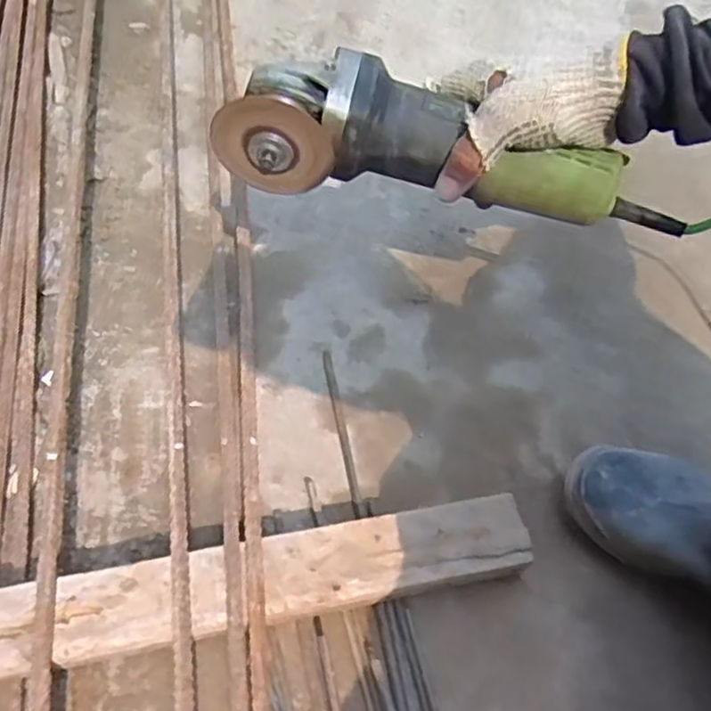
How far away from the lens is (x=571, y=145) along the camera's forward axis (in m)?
0.49

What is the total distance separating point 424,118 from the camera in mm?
485

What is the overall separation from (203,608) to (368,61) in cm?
41.2

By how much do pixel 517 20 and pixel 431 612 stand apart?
908 mm

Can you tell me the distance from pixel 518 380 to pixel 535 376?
1.7 centimetres

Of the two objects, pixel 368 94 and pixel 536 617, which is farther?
pixel 536 617

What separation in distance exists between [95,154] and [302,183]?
0.48 metres

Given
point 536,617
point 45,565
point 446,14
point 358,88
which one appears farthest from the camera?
point 446,14

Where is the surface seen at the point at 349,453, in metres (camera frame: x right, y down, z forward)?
(-0.005, 0.092, 0.663)

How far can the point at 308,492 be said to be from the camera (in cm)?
64.0

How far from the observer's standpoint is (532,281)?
80.1 cm

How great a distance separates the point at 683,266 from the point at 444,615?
1.687ft

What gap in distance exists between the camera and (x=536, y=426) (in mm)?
689

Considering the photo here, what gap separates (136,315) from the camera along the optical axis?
742 millimetres

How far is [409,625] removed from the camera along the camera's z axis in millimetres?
580

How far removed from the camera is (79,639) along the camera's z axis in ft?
1.66

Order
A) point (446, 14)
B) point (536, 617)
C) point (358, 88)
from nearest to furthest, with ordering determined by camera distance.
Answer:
point (358, 88)
point (536, 617)
point (446, 14)

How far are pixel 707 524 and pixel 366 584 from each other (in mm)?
277

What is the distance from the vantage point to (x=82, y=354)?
27.93 inches

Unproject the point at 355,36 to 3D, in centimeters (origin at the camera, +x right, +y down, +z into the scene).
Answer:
(0.1, -48.1, 105.9)

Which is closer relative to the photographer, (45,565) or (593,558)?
(45,565)

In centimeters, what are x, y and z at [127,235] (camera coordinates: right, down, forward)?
(-26.3, -13.8, 81.0)
